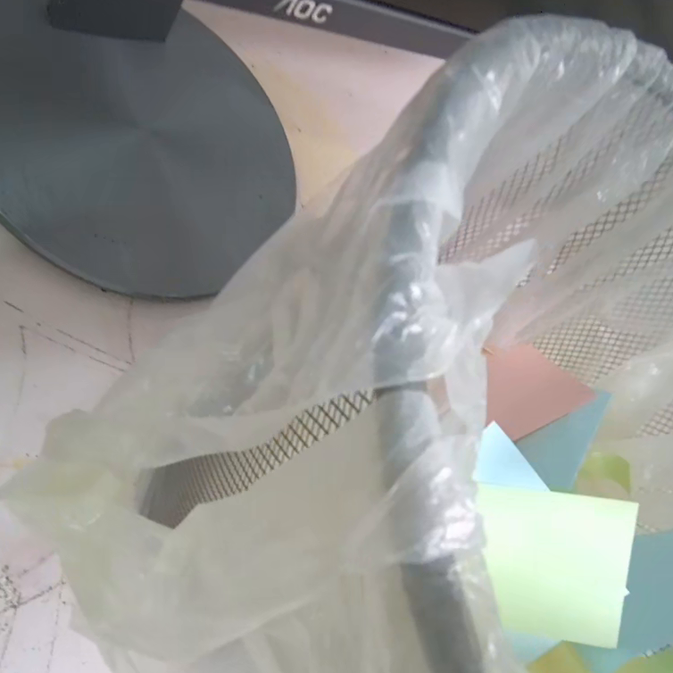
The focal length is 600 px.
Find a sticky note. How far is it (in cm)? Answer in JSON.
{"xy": [557, 540], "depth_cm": 21.6}
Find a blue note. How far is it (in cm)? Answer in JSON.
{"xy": [557, 446], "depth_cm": 25.8}
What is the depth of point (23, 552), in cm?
28.2
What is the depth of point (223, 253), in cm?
36.9
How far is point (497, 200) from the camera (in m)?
0.217
